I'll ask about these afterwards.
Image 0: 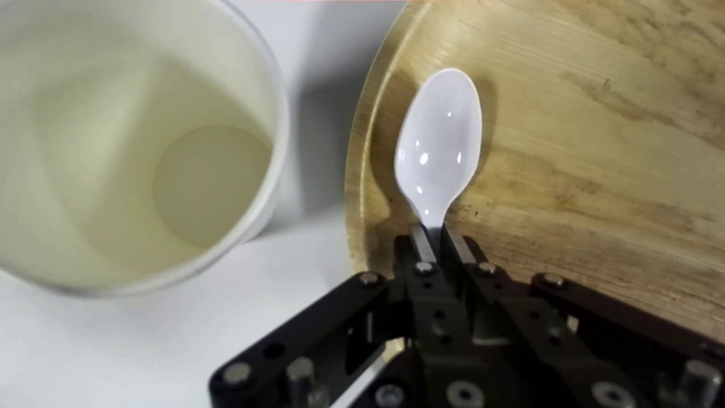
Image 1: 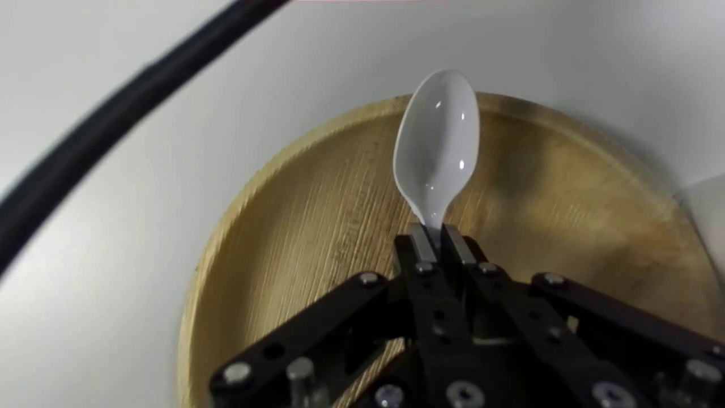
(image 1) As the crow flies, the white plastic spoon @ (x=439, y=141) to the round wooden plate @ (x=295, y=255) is 9.8 cm.
